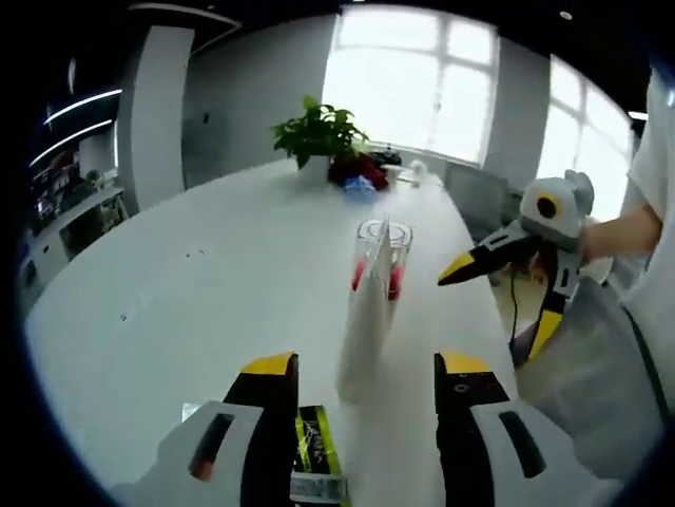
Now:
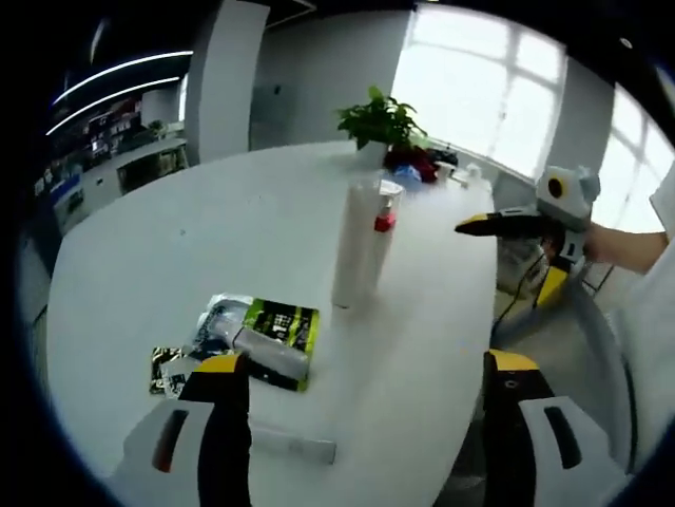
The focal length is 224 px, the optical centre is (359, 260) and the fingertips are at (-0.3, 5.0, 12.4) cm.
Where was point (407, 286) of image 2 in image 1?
[406, 336]
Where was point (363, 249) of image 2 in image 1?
[379, 328]
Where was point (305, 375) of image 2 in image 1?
[345, 495]
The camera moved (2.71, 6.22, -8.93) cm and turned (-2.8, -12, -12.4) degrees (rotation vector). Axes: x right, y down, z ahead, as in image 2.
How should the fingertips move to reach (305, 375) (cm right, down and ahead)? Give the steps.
Same point in image 1: (345, 495)
Lens distortion: too large to triangulate
Depth ~ 21.0 cm
Right of the camera ~ -5.7 cm
Down from the camera ~ 12.2 cm
From the fingertips = (right, down, depth) - fingertips = (-5.7, 12.2, 21.0) - (-0.3, 5.0, 12.4) = (-5.4, 7.2, 8.6) cm
Would closing now pinch that exact spot? no
